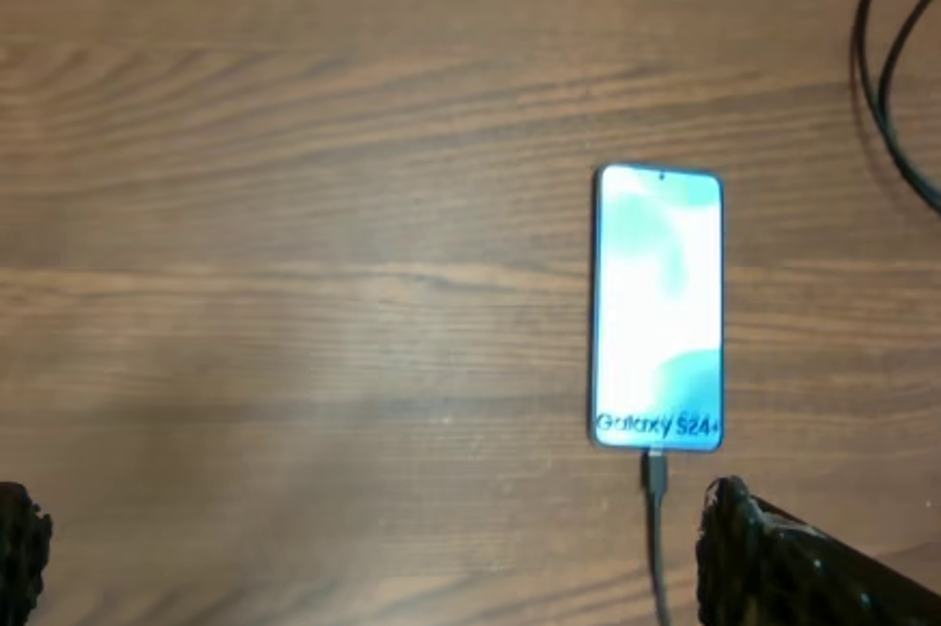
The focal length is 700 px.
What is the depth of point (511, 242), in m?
0.394
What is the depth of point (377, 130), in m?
0.394
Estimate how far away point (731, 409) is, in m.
0.395
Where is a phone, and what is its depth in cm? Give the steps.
Position in the image: (659, 203)
Edge pixels: (657, 166), (657, 448)
Size in the image = 448 - 166 = 282 px
Physical size ~ 15.9 cm
Depth = focal length * physical size / size in the image = 700 * 15.9 / 282 = 39.5 cm
